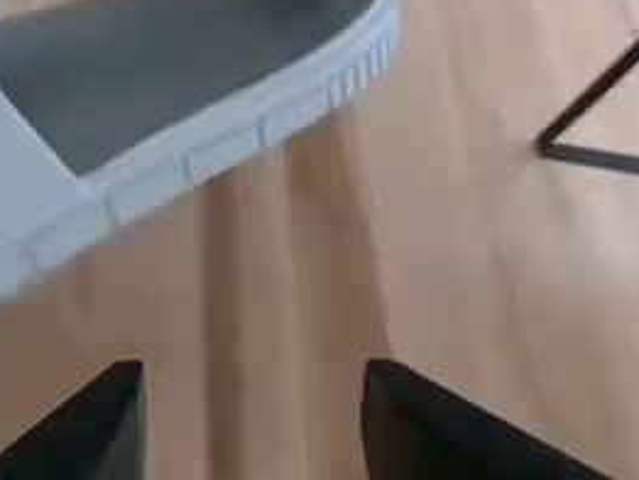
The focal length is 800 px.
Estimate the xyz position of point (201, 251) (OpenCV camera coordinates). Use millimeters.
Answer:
(-55, 5, 364)

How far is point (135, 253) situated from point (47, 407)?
0.082 metres

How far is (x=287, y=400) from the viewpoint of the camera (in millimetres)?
343

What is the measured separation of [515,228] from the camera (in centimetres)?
43.8

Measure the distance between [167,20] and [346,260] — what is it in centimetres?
17.8

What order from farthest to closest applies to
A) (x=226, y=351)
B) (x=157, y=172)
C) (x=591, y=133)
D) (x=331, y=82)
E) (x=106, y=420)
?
(x=591, y=133)
(x=226, y=351)
(x=331, y=82)
(x=157, y=172)
(x=106, y=420)

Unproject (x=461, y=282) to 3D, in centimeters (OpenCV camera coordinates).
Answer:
(6.8, 2.1, 40.8)

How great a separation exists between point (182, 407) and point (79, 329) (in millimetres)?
55

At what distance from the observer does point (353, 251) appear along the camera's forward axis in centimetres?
39.5

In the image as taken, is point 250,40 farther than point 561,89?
No

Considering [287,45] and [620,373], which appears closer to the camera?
[287,45]

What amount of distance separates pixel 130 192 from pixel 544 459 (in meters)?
0.137

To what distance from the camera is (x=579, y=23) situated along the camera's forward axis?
21.48 inches

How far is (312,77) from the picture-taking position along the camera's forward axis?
220 mm

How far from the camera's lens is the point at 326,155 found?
418 millimetres

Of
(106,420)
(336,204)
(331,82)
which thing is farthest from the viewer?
(336,204)

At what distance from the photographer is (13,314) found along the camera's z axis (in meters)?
0.316

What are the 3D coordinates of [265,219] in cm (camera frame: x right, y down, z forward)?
(-2.7, -1.0, 38.5)

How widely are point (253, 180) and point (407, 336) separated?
0.106 metres

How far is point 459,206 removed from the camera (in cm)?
43.2

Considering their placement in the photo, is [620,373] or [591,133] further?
[591,133]

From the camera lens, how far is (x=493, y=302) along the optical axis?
0.408m

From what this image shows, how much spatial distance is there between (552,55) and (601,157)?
7.6 centimetres
